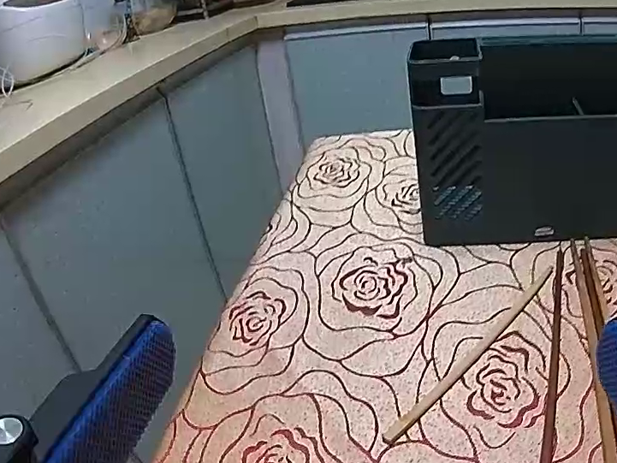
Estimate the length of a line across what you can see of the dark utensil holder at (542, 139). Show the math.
Real size ≈ 16.9 cm
Edges: (535, 38), (544, 239)
Size in pixels = √((544 − 535)² + (239 − 38)²) = 201 px
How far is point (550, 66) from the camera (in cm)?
41.2
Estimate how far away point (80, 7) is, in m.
1.030
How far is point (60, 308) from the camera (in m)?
0.617
